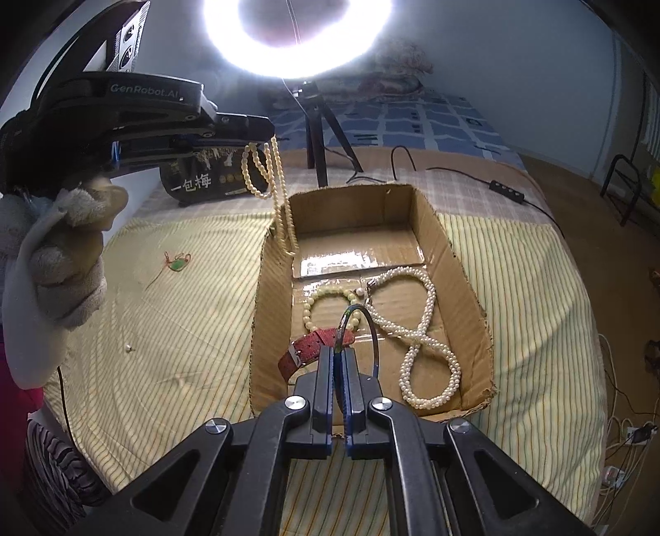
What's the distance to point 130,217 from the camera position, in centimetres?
It's 51.8 centimetres away.

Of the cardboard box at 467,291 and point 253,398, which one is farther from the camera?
The more distant is the cardboard box at 467,291.

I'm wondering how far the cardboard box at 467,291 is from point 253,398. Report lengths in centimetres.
18.6 centimetres or so.

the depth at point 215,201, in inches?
18.1 inches from the camera.

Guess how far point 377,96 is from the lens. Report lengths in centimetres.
I'd estimate 85.8 centimetres.

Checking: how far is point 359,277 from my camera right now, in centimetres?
Approximately 28.1 centimetres.

